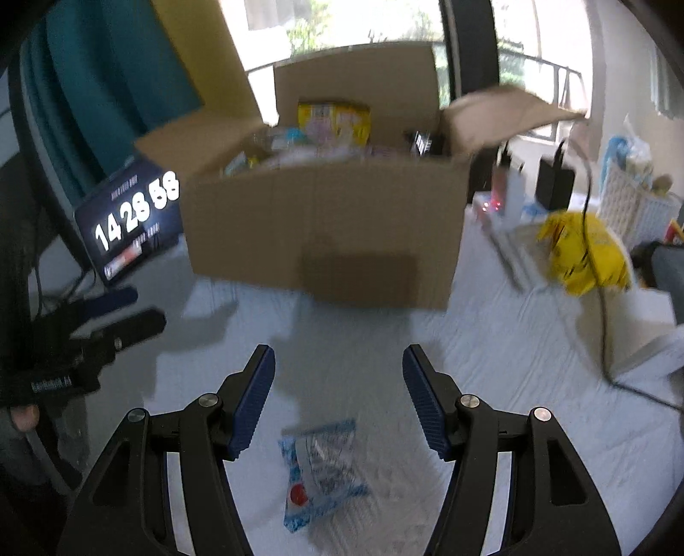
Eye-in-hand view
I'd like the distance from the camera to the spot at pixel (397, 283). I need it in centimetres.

approximately 20.0 cm

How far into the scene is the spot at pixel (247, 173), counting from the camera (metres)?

approximately 0.192 m

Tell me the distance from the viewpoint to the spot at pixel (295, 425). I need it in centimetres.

approximately 17.2 cm

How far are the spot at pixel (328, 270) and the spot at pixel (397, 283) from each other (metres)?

approximately 0.056 m

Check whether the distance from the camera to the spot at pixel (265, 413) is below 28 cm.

yes

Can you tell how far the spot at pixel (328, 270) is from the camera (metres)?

approximately 0.212 m

